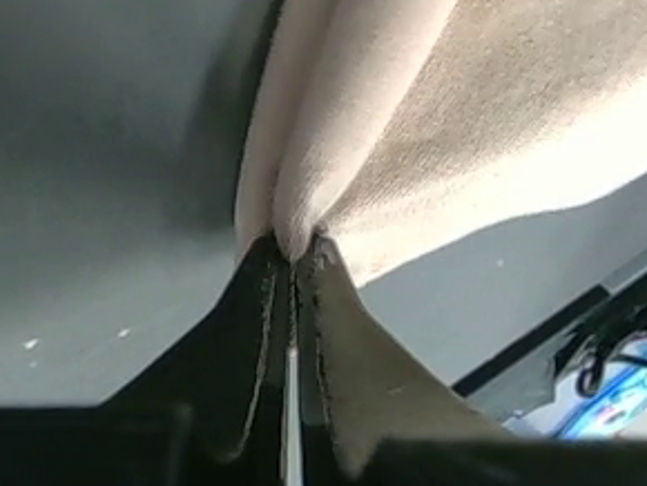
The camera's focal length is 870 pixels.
the surface at (132,230) distance from the surface at (462,10) (cm): 6.5
the surface at (391,27) ↔ the surface at (228,362) distance (cm): 5.4
range to the surface at (228,362) (cm): 9.2
camera range to the surface at (462,10) (cm): 14.2
the surface at (152,348) distance from viewpoint (cm): 17.4
farther item, the surface at (605,360) vs the surface at (132,230): surface at (605,360)
depth reading for the surface at (271,284) (cm): 12.1
